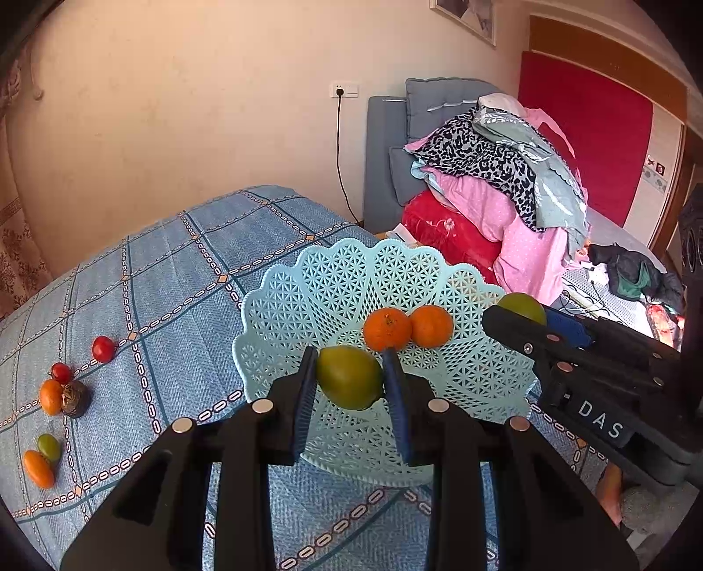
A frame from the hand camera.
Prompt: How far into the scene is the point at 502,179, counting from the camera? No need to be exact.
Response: It's 929 mm away.

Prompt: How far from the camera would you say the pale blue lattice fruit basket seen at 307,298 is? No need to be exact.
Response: Looks like 234 mm.

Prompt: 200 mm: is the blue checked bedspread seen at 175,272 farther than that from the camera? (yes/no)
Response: Yes.

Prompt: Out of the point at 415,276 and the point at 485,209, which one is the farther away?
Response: Looks like the point at 485,209.

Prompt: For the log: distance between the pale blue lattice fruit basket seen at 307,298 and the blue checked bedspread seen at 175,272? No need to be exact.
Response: It comes to 197 mm.

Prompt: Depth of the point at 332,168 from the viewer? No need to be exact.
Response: 1353 mm, roughly.

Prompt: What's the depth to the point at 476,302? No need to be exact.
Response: Around 228 mm.

